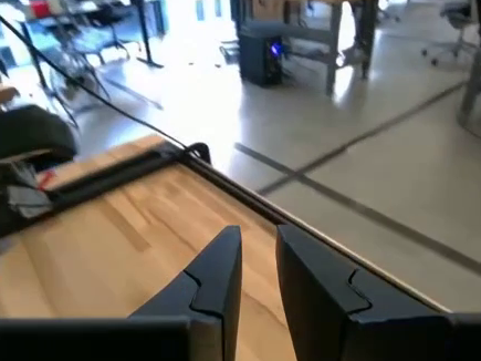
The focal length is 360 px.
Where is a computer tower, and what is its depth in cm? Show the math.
Location: (260, 42)
Edges: (260, 30), (260, 85)
Span in the image = 85 − 30 = 55 px
Real span ≈ 51.6 cm
Distance = focal length × real span ÷ span in the image = 360 × 51.6 ÷ 55 = 337.7 cm
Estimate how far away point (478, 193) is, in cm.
198.7
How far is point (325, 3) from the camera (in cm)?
301.8
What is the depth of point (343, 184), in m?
2.15
